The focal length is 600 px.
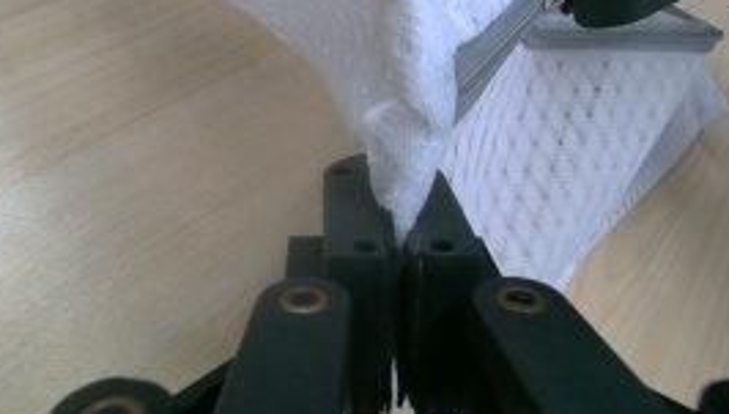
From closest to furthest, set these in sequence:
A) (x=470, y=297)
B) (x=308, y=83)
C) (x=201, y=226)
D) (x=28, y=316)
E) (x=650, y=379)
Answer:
(x=470, y=297), (x=28, y=316), (x=201, y=226), (x=308, y=83), (x=650, y=379)

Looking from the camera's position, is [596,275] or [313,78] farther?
[596,275]

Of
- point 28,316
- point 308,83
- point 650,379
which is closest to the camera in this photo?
point 28,316

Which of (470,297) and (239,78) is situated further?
(239,78)

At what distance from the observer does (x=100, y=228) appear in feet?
0.386

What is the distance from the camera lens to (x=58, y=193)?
115 millimetres

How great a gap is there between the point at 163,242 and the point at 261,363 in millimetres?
72

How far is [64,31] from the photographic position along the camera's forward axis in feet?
0.411

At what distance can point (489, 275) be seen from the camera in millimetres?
81

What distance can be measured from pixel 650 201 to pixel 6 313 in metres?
0.246

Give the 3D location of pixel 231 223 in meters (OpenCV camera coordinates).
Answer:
(-0.031, 0.004, 0.137)

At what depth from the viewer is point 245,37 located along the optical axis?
0.156 metres

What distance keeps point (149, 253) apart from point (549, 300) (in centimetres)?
8.3

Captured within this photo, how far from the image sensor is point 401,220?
0.299 feet

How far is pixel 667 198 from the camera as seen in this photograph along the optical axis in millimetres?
273

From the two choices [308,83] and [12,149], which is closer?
[12,149]

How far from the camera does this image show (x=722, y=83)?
1.201 feet

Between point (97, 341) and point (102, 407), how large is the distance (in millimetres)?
61

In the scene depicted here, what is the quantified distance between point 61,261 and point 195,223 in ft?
0.096

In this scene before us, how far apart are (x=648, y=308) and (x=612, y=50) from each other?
0.365 feet

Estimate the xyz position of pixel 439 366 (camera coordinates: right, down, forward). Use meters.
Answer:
(0.010, 0.021, 0.082)

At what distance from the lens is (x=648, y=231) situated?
0.253 metres

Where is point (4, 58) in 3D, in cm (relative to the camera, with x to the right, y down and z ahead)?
(-7.5, -3.1, 11.6)
